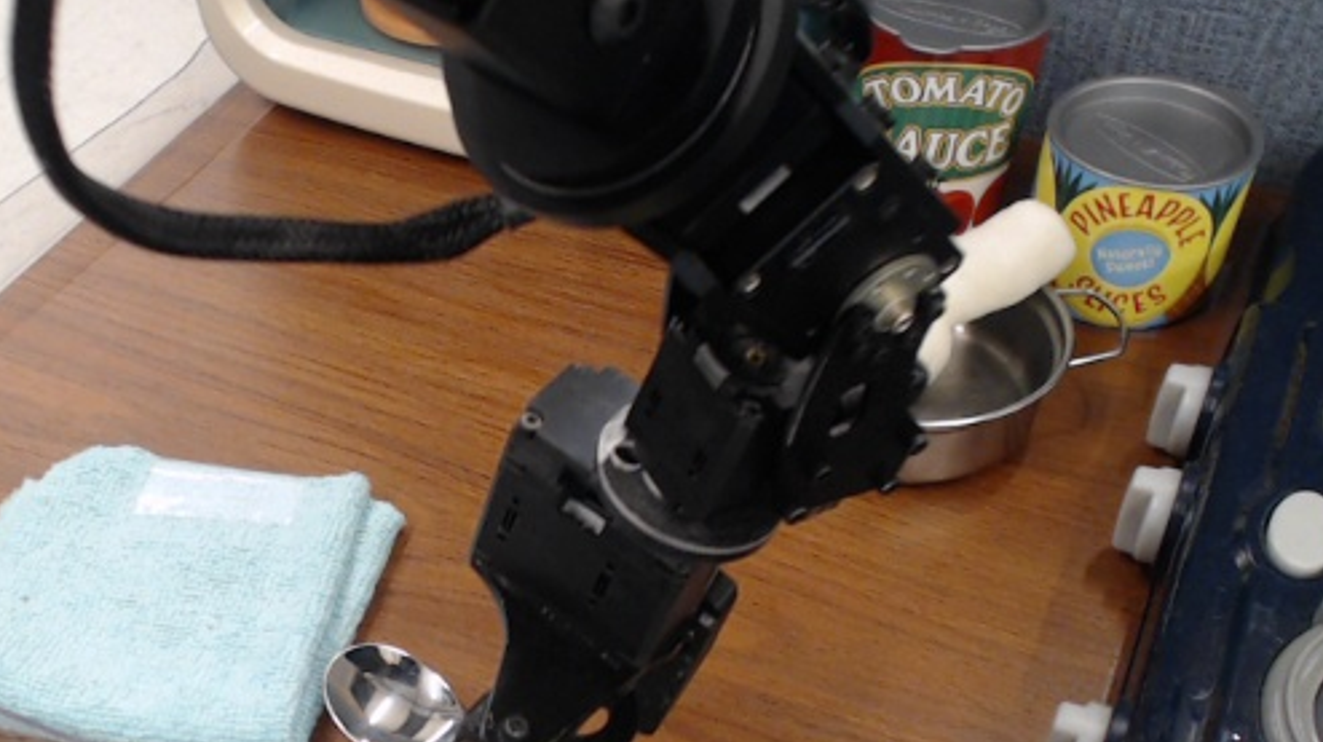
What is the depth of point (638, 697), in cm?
41.2
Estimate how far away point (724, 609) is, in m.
0.385
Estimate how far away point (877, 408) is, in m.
0.292
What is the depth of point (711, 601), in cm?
38.5
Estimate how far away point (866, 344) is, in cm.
27.0
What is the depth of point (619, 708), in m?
0.419
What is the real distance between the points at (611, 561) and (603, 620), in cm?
1.7
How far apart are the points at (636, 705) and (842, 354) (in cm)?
16.5
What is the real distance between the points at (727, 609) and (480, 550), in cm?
6.9
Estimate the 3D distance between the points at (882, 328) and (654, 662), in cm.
10.4
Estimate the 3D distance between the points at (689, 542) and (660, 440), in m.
0.020
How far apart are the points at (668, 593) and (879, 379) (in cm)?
6.7
